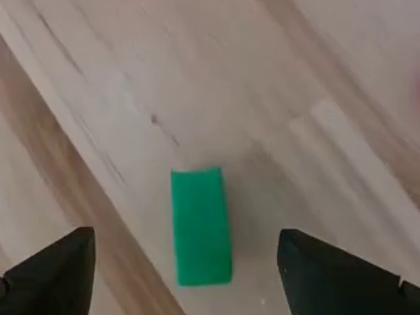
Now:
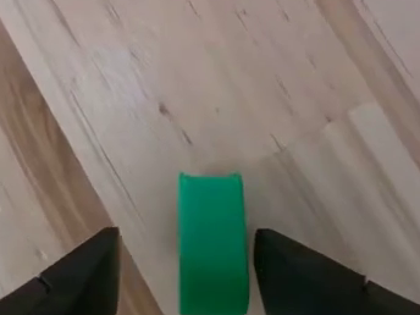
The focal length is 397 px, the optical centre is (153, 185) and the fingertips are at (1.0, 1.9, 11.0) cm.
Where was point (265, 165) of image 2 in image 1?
[242, 157]
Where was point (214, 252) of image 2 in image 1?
[202, 230]
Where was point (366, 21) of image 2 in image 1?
[319, 33]
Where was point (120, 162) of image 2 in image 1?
[122, 166]
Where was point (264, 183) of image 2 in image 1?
[243, 173]
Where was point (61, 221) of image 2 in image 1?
[78, 218]
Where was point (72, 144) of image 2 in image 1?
[82, 155]
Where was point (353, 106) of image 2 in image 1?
[313, 103]
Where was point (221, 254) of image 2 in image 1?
[208, 232]
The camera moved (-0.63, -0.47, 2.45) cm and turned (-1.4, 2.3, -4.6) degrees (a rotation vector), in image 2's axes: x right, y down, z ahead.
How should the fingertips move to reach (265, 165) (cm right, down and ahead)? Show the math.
In image 1: (242, 157)
Lens distortion: small
Without the rotation = (242, 157) rotated by (1.4, -2.3, 4.6) degrees = (228, 154)
Shift in x = 228 - 265 = -37 px
Pixels from centre = 228 - 153 = 75 px
Depth = (focal length * move right - pixels from centre * move ahead) / shift = (397 * (-0.63) - 75 * 2.45) / (-37) = (-250.11 - 183.75) / (-37) = -433.86 / (-37) = 11.7 cm
Right of the camera = (x - centre x) * depth / focal length = (265 - 153) * 11.7 / 397 = 3.3 cm
Down from the camera = (y - centre y) * depth / focal length = (165 - 185) * 11.7 / 397 = -0.6 cm
From the fingertips = (right, down, depth) - fingertips = (3.3, -0.6, 11.7) - (1.0, 1.9, 11.0) = (2.3, -2.5, 0.7) cm
Between the fingers? no
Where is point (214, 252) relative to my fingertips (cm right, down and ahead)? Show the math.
In image 1: (202, 230)
Lens distortion: small
Without the rotation = (202, 230) rotated by (1.4, -2.3, 4.6) degrees = (182, 223)
Shift in x = 182 - 214 = -32 px
Pixels from centre = 182 - 153 = 29 px
Depth = (focal length * move right - pixels from centre * move ahead) / shift = (397 * (-0.63) - 29 * 2.45) / (-32) = (-250.11 - 71.05) / (-32) = -321.16 / (-32) = 10.0 cm
Right of the camera = (x - centre x) * depth / focal length = (214 - 153) * 10.0 / 397 = 1.5 cm
Down from the camera = (y - centre y) * depth / focal length = (252 - 185) * 10.0 / 397 = 1.7 cm
From the fingertips = (right, down, depth) - fingertips = (1.5, 1.7, 10.0) - (1.0, 1.9, 11.0) = (0.5, -0.2, -1.0) cm
Between the fingers? yes
